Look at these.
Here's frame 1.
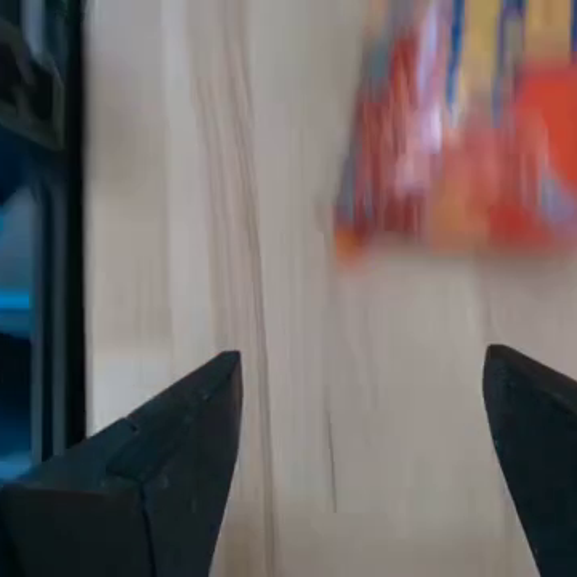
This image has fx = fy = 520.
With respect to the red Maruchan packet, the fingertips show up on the left side of the frame.
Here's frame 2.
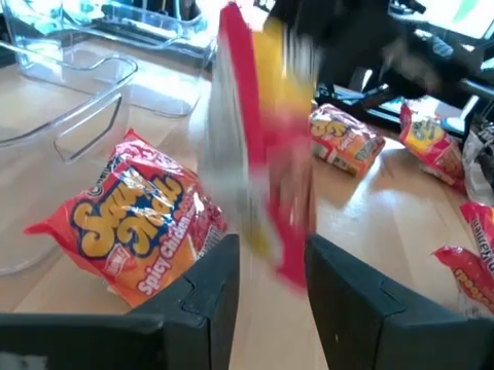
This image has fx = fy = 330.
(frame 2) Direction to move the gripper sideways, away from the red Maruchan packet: right.
